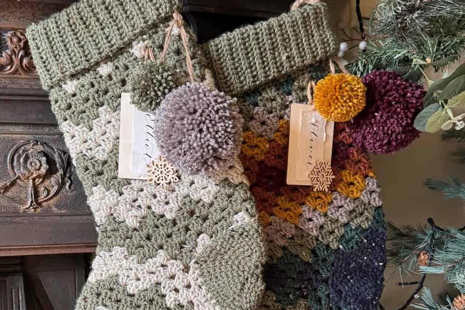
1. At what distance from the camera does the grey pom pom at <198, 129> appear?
~697 millimetres.
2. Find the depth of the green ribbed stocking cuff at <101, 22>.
~737 millimetres.
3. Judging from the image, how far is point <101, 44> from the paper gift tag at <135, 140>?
~102 millimetres.
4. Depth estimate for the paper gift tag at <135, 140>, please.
~742 millimetres.
